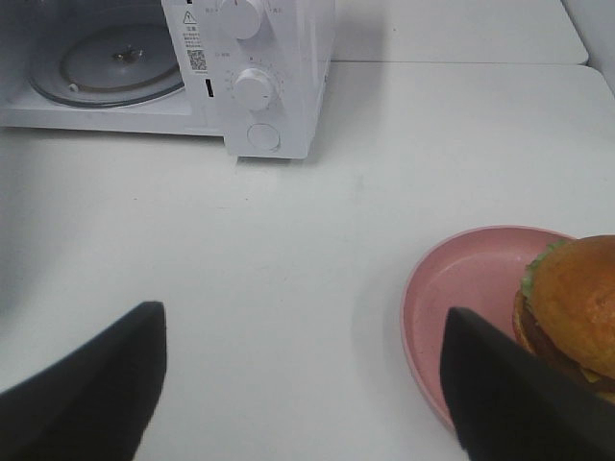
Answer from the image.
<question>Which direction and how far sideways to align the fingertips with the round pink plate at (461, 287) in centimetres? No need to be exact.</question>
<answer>14 cm to the right</answer>
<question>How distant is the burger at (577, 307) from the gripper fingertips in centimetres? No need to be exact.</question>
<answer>24 cm</answer>
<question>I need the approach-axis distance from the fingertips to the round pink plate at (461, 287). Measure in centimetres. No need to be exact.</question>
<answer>26 cm</answer>
